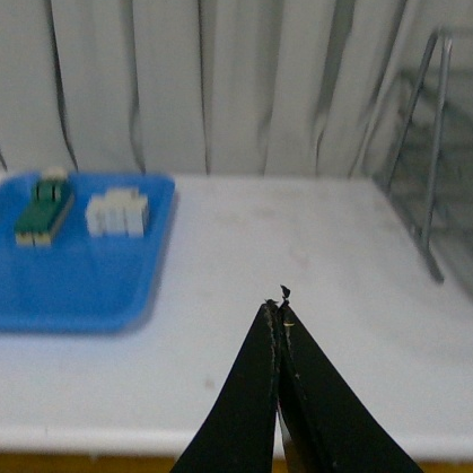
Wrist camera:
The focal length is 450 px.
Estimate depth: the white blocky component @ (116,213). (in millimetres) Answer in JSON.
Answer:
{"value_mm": 585}
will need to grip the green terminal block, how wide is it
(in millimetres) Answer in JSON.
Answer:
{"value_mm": 48}
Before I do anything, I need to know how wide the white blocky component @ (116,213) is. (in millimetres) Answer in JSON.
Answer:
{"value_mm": 80}
